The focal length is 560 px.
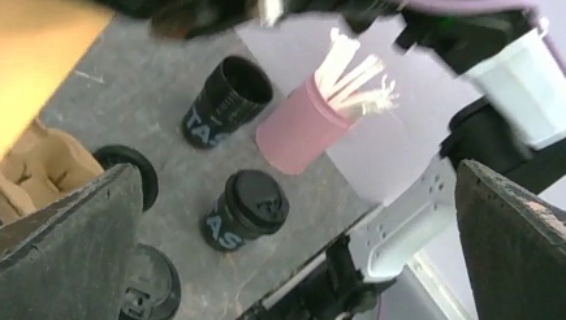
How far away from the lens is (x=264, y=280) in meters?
0.78

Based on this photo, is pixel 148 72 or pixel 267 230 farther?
pixel 148 72

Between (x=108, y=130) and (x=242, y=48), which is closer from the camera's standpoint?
(x=108, y=130)

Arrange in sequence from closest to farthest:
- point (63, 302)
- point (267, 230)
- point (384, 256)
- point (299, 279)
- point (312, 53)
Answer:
point (63, 302) → point (384, 256) → point (267, 230) → point (299, 279) → point (312, 53)

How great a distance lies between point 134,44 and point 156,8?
2.170ft

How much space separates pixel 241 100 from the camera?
2.466 feet

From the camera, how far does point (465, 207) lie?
0.14 meters

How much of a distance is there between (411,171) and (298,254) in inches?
11.26

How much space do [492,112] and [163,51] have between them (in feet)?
1.87

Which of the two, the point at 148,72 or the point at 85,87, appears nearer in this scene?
the point at 85,87

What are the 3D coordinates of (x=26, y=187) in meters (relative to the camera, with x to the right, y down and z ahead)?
(-0.267, 0.028, 0.599)

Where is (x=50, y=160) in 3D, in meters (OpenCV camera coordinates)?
(-0.251, 0.000, 0.617)

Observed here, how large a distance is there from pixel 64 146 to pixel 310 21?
0.56 metres

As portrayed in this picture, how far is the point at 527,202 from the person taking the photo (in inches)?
4.43

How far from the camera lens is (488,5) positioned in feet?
0.97

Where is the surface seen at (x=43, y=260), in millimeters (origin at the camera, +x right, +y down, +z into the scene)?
(-39, 16, 96)

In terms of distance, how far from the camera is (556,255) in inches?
3.54

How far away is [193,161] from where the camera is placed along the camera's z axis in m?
0.82

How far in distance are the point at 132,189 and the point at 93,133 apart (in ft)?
2.06

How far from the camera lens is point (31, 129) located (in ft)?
1.97

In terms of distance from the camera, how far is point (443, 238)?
1006 mm

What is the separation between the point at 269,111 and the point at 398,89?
0.23 metres

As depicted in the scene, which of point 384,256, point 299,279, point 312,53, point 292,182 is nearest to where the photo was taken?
point 384,256
